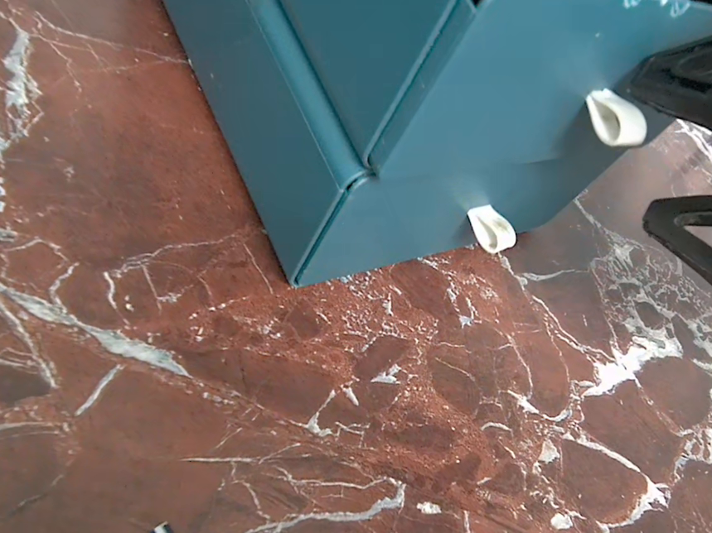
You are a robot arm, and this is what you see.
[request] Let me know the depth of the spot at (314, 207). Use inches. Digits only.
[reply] 8.6
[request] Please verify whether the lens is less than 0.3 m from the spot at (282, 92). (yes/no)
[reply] Yes
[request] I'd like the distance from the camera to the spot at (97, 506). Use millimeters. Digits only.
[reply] 177
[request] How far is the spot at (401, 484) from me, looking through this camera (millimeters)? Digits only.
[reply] 224
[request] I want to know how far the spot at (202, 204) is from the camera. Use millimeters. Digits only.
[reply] 256
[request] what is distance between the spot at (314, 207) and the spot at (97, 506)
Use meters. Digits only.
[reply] 0.123
